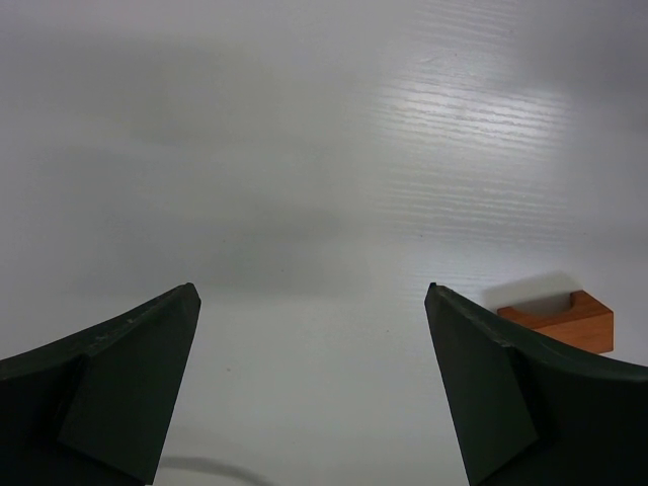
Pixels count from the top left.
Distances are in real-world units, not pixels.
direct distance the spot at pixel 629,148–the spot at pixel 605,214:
40 mm
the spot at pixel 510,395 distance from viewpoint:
80 mm
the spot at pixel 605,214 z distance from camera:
243 mm
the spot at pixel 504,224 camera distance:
244 mm
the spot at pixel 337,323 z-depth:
267 mm
